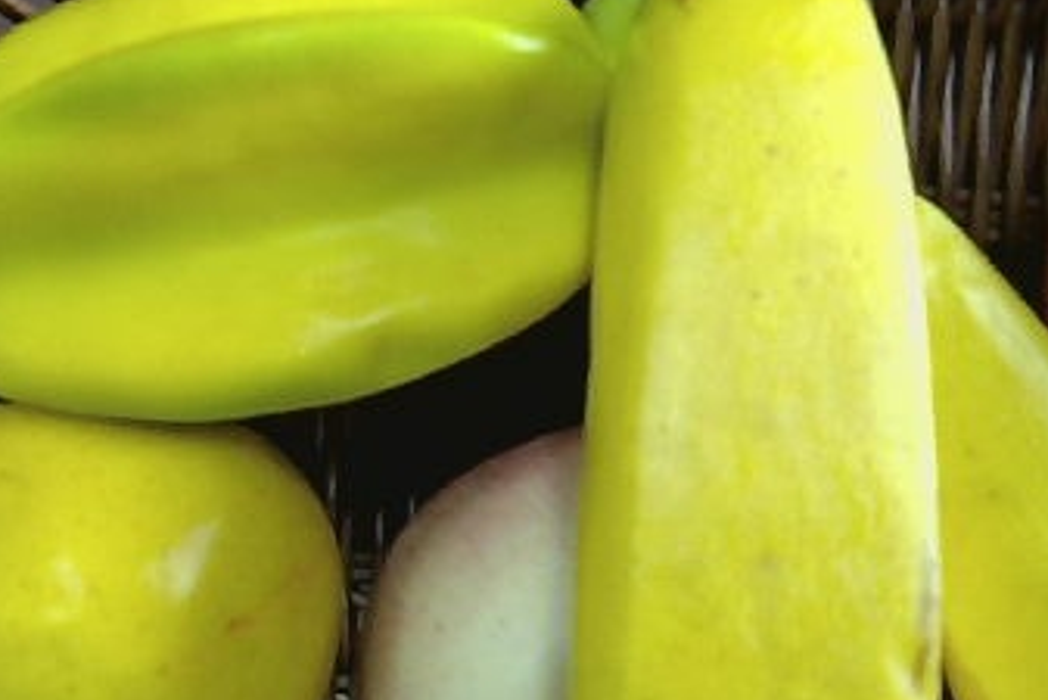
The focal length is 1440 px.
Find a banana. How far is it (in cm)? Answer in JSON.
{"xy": [754, 633], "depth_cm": 14.6}
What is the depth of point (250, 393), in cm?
18.7
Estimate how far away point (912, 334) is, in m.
0.152
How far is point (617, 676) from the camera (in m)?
0.149
